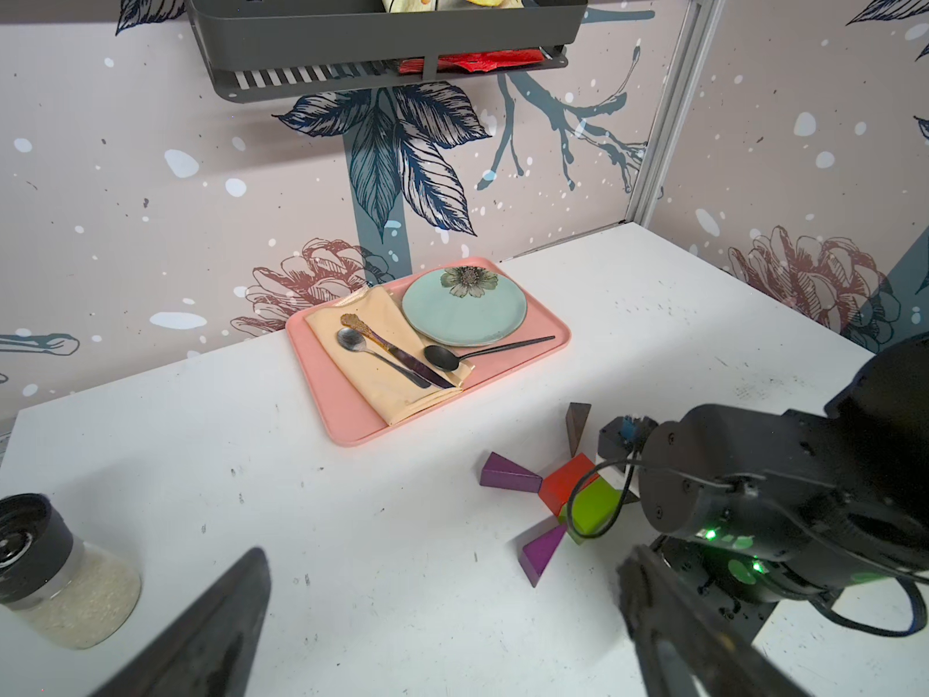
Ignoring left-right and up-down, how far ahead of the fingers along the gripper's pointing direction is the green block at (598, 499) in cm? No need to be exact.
22 cm
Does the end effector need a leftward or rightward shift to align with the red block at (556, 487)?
right
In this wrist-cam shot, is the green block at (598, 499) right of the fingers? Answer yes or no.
yes
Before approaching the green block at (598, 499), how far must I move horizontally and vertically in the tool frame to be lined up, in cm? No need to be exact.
right: 15 cm / down: 22 cm
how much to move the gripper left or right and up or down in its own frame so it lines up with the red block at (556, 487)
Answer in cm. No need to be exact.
right: 12 cm / down: 22 cm
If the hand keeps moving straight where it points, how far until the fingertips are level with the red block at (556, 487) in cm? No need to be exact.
23 cm
